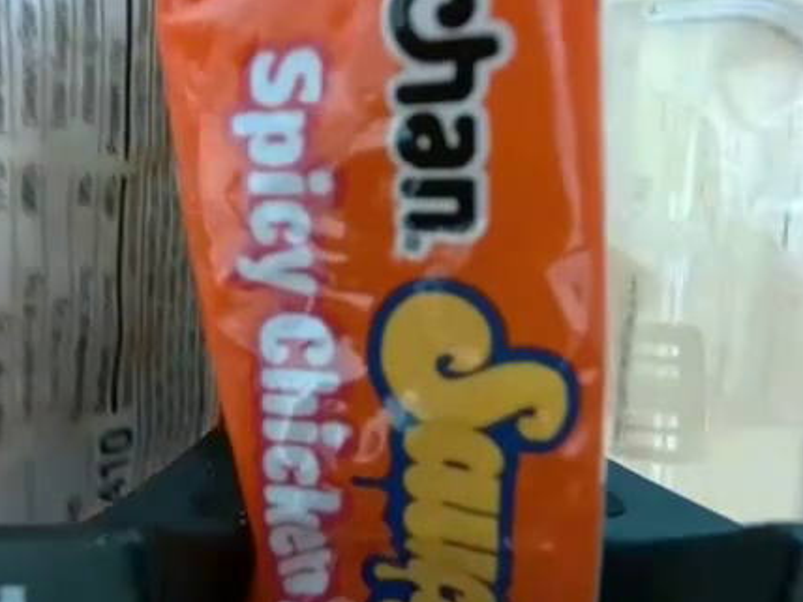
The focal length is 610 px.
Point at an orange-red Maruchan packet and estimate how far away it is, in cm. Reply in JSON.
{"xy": [383, 72], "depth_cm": 5.1}
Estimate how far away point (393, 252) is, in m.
0.05
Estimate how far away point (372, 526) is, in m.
0.06
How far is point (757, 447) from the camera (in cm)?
14.6
